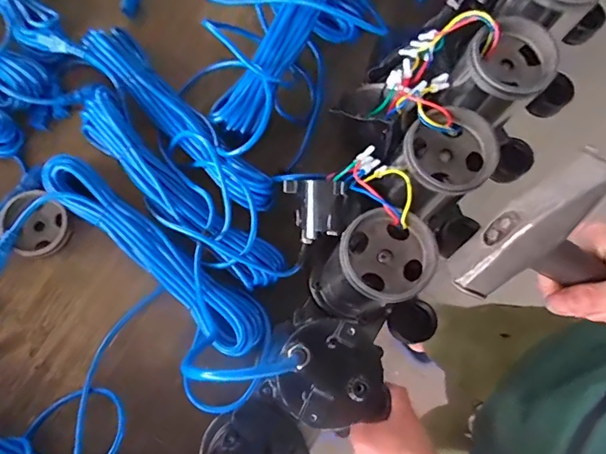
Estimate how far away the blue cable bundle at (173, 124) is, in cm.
59.0
